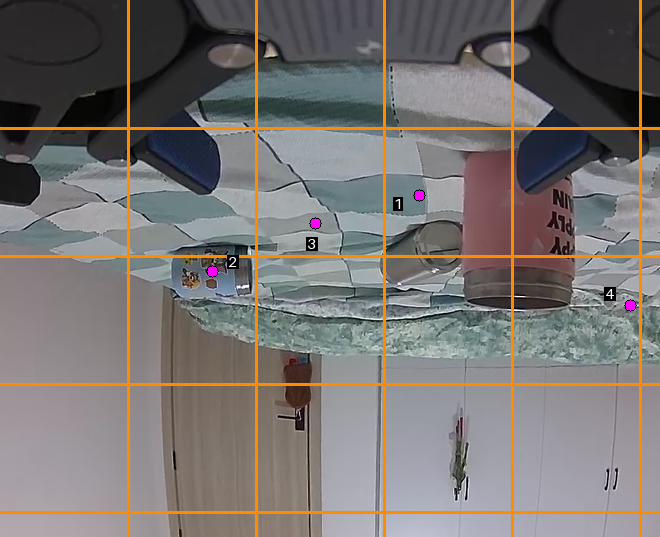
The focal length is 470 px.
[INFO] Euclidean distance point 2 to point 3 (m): 0.196
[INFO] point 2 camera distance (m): 0.659
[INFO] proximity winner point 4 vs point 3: point 3
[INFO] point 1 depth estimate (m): 0.424
